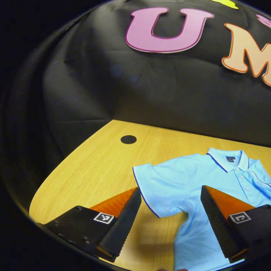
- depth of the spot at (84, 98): 0.470 m.
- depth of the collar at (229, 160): 0.292 m.
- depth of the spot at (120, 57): 0.364 m.
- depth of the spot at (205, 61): 0.290 m.
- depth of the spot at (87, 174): 0.266 m.
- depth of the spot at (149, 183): 0.236 m.
